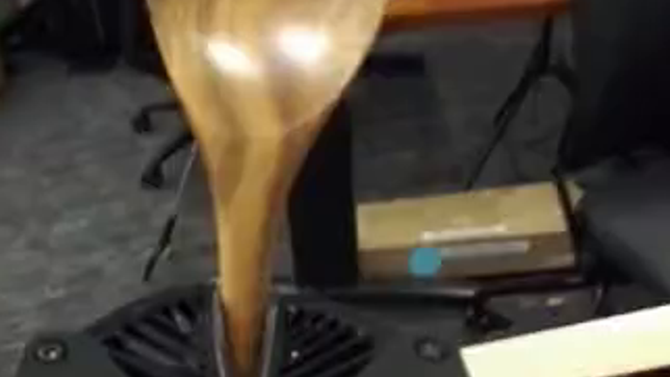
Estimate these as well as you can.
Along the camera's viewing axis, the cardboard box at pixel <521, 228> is 180 cm out.
